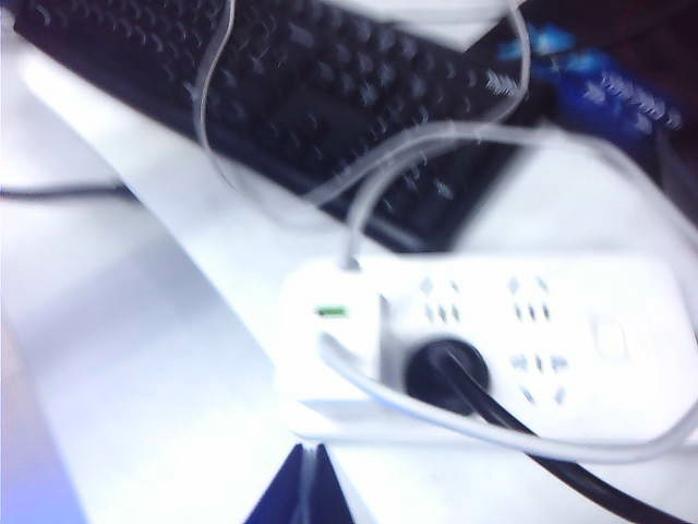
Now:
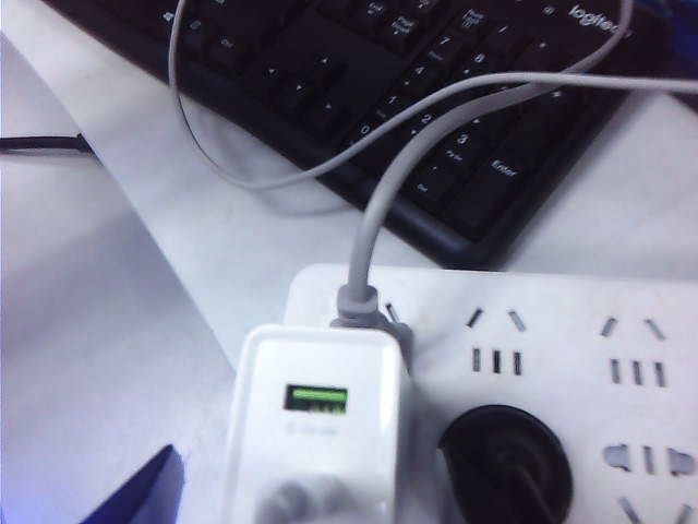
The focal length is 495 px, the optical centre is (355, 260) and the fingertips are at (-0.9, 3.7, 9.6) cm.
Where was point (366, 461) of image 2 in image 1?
[362, 336]
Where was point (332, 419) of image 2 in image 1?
[341, 320]
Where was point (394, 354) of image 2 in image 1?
[373, 288]
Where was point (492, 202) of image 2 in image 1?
[437, 214]
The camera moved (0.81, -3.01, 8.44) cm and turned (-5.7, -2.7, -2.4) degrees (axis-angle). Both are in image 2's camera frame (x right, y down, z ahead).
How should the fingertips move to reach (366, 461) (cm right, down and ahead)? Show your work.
In image 1: (362, 336)
Lens distortion: small
With the camera's turn undone = (362, 336) rotated by (5.7, 2.7, 2.4) degrees = (383, 287)
Shift in y = 287 - 461 = -174 px
Pixels from centre = 287 - 260 = 27 px
Depth = (focal length * move down - pixels from centre * move ahead) / shift = (495 * (-3.01) - 27 * 8.44) / (-174) = (-1489.95 - 227.88) / (-174) = -1717.83 / (-174) = 9.9 cm
Right of the camera = (x - centre x) * depth / focal length = (366 - 355) * 9.9 / 495 = 0.2 cm
Down from the camera = (y - centre y) * depth / focal length = (461 - 260) * 9.9 / 495 = 4.0 cm
From the fingertips = (right, down, depth) - fingertips = (0.2, 4.0, 9.9) - (-0.9, 3.7, 9.6) = (1.1, 0.3, 0.3) cm
Would closing now pinch that exact spot? yes
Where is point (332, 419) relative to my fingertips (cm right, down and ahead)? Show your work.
In image 1: (341, 320)
Lens distortion: small
With the camera's turn undone = (341, 320) rotated by (5.7, 2.7, 2.4) degrees = (363, 270)
Shift in y = 270 - 419 = -149 px
Pixels from centre = 270 - 260 = 10 px
Depth = (focal length * move down - pixels from centre * move ahead) / shift = (495 * (-3.01) - 10 * 8.44) / (-149) = (-1489.95 - 84.4) / (-149) = -1574.35 / (-149) = 10.6 cm
Right of the camera = (x - centre x) * depth / focal length = (332 - 355) * 10.6 / 495 = -0.5 cm
Down from the camera = (y - centre y) * depth / focal length = (419 - 260) * 10.6 / 495 = 3.4 cm
From the fingertips = (right, down, depth) - fingertips = (-0.5, 3.4, 10.6) - (-0.9, 3.7, 9.6) = (0.4, -0.3, 1.0) cm
Would closing now pinch that exact spot? maybe
